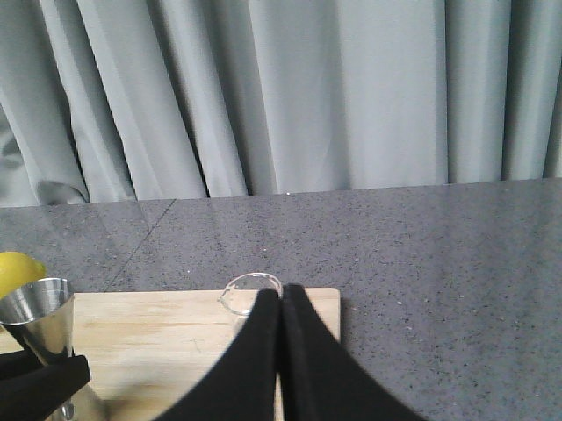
I'd like the distance from the camera to the jigger seen at column 36, row 311. Use centimeters. A rough figure will do. Answer in JSON.

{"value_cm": 29}

